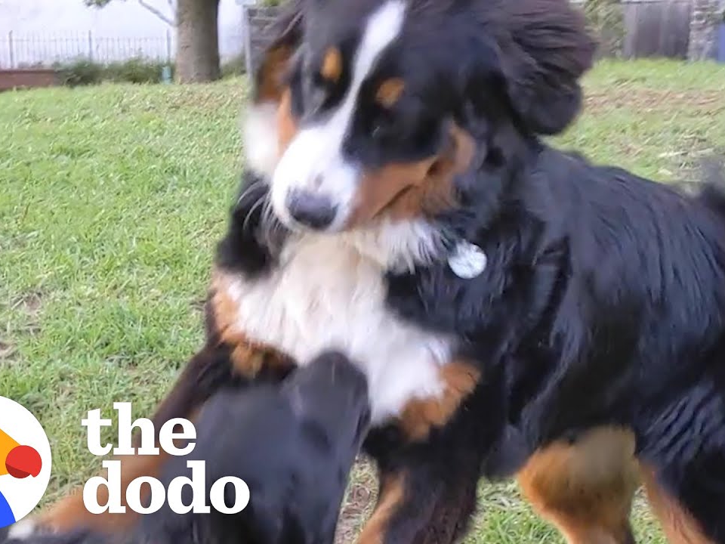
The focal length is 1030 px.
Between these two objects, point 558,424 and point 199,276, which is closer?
point 558,424

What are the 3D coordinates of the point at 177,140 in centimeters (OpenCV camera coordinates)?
(-50, -35, 280)

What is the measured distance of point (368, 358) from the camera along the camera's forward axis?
1272 millimetres

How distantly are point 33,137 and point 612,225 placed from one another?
6.99 feet

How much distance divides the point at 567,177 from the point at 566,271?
14 cm

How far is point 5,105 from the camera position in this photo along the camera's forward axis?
294cm

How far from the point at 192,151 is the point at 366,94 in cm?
146

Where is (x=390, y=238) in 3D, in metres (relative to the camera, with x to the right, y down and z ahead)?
(0.04, -0.04, 1.33)

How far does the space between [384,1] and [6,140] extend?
82.8 inches

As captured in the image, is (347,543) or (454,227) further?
(347,543)

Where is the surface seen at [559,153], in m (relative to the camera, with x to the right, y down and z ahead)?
(0.28, -0.17, 1.44)

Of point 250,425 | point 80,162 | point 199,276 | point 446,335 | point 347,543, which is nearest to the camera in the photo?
point 250,425

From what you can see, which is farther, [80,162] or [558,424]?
[80,162]

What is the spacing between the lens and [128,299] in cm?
221

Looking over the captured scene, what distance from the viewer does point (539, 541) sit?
69.5 inches

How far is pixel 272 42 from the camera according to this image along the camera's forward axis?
1.36m

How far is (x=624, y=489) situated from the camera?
1.68 metres

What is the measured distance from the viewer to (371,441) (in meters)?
1.28

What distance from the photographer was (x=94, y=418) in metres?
1.56

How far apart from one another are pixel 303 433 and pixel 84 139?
2.14 meters

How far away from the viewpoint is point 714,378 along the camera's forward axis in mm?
1489

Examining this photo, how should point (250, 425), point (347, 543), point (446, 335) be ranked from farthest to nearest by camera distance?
1. point (347, 543)
2. point (446, 335)
3. point (250, 425)

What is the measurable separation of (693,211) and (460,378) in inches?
19.2
